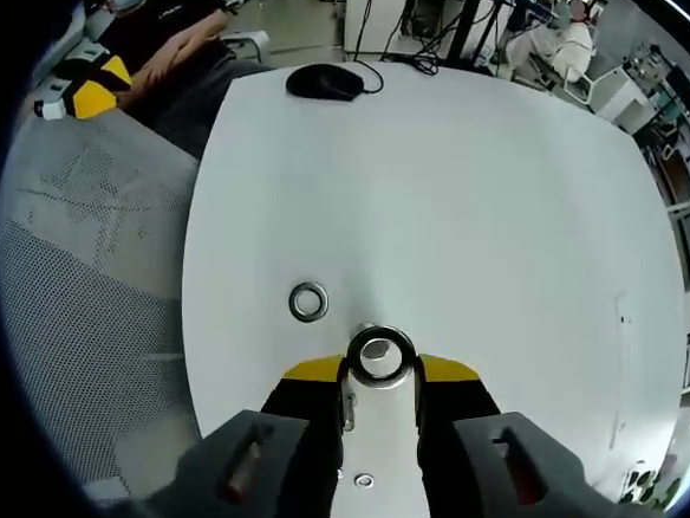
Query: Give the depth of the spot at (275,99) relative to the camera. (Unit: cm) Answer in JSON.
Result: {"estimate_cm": 30.4}
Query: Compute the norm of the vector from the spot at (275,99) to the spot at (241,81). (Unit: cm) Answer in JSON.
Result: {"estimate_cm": 11.4}
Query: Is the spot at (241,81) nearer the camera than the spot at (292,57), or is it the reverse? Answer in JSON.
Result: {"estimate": "spot at (241,81)"}
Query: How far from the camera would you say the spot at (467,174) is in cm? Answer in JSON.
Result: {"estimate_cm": 26.3}
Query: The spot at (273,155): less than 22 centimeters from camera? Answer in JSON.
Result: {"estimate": false}
